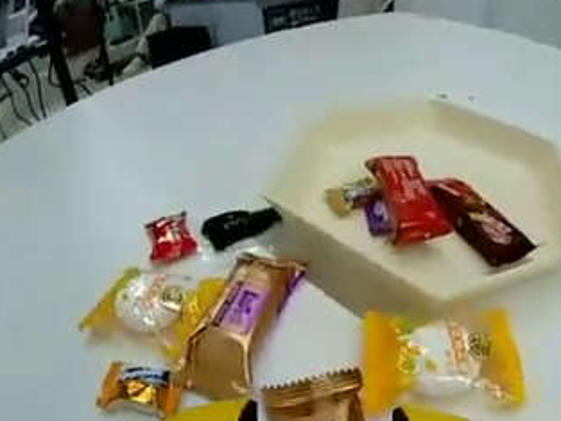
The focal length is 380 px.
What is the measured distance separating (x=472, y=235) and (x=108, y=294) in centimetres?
21.0

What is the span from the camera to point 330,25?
0.806m

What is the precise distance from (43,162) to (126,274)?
0.280 m

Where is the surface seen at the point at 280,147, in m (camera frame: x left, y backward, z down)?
(0.000, -0.329, -0.055)

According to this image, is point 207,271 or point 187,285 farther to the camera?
point 207,271

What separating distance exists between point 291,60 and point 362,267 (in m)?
0.469

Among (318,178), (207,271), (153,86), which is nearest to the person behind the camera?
(207,271)

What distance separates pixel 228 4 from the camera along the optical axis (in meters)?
2.085

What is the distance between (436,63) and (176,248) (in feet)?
1.597

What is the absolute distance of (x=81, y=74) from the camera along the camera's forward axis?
3.913m

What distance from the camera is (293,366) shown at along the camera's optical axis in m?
0.163

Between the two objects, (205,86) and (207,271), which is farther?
(205,86)

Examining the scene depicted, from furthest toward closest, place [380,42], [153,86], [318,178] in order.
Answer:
[380,42] > [153,86] > [318,178]

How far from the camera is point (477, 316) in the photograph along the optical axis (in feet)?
0.493

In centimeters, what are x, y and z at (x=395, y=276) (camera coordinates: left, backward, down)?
(-5.0, -15.8, 2.9)

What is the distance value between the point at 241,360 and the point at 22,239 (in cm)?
23.9

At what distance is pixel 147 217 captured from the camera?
0.268 m

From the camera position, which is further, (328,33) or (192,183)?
(328,33)

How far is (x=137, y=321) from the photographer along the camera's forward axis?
18.0 centimetres

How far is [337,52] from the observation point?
58.8 centimetres

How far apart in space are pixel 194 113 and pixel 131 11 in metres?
4.796

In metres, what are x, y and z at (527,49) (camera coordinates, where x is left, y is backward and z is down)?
(-0.517, -0.633, -0.359)

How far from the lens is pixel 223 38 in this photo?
2.272 metres
